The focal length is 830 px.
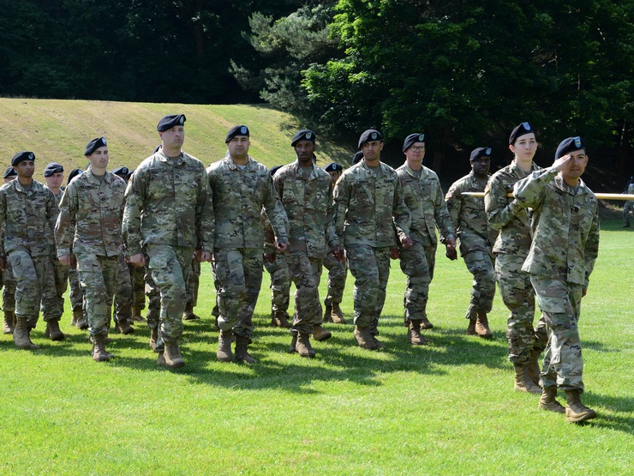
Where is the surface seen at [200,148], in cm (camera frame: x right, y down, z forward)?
(-563, -429, 4032)

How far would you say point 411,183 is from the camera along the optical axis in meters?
10.7

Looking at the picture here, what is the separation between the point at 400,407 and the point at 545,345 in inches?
64.3

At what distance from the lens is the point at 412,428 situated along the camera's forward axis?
21.2 ft

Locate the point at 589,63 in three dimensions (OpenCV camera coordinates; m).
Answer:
(13.12, -8.43, 40.07)

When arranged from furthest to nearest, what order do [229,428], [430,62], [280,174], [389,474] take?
[430,62] → [280,174] → [229,428] → [389,474]

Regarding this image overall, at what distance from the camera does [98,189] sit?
33.4ft

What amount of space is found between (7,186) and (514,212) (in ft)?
22.1

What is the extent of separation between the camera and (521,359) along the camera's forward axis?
768 cm

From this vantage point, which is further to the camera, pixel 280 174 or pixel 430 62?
pixel 430 62

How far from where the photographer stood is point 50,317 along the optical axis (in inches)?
450

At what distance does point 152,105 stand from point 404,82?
14.7 meters

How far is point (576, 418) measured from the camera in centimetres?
653

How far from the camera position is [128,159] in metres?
37.5

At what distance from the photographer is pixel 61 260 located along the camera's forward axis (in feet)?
33.1

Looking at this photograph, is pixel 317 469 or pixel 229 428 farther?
pixel 229 428

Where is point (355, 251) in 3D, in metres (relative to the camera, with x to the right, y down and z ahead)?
(0.45, 0.16, 9.87)

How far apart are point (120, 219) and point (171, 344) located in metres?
2.13

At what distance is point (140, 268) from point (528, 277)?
6.76m

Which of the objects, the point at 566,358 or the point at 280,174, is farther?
the point at 280,174

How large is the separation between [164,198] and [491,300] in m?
4.50

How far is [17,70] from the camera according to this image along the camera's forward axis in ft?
178

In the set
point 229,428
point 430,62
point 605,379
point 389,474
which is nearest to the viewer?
point 389,474
